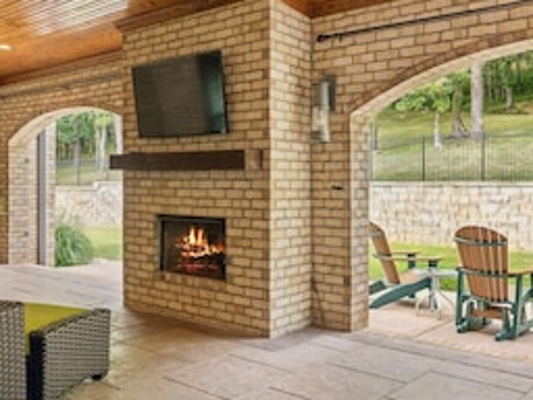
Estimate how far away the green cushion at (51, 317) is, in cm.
335.2
